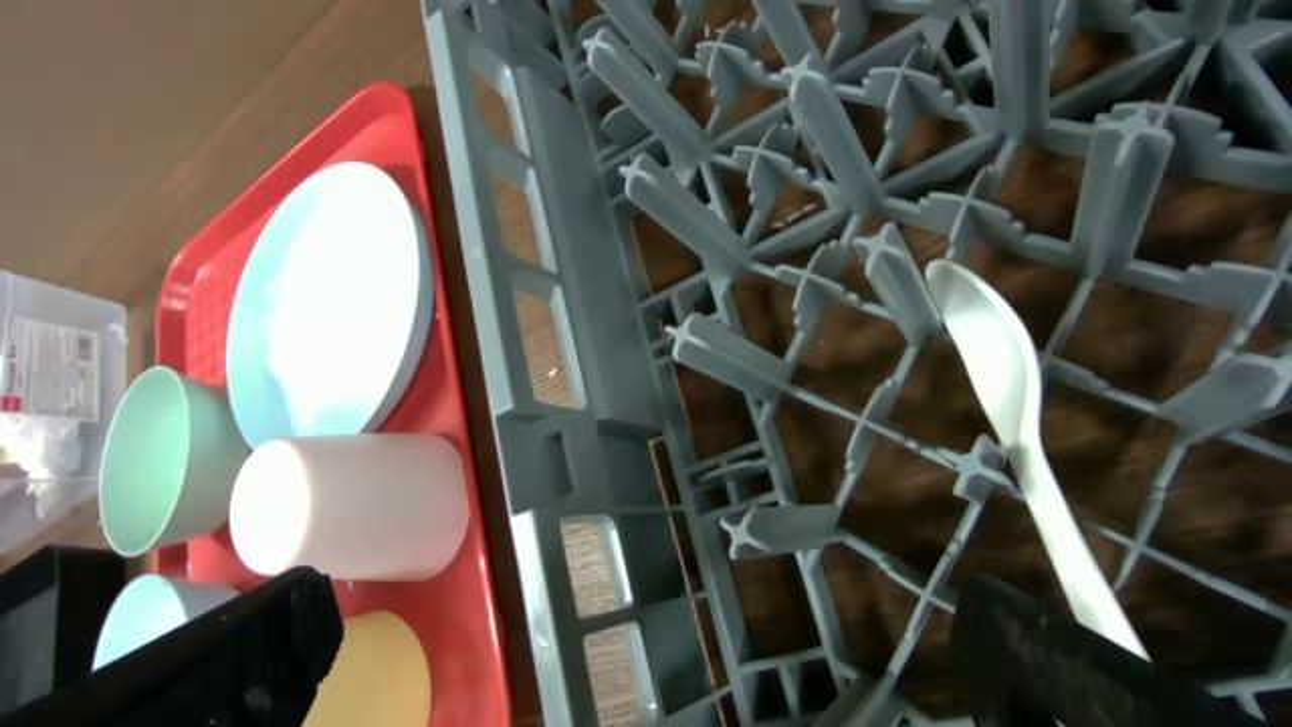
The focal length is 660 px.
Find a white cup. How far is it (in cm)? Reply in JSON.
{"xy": [348, 505], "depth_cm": 27.3}
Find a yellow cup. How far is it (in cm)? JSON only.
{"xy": [374, 689], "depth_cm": 29.2}
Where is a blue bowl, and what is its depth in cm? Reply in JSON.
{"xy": [334, 301], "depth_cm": 40.7}
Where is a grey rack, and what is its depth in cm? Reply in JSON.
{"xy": [598, 164], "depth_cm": 30.0}
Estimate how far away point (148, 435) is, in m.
0.448
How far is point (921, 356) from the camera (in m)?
0.227
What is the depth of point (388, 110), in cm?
41.2
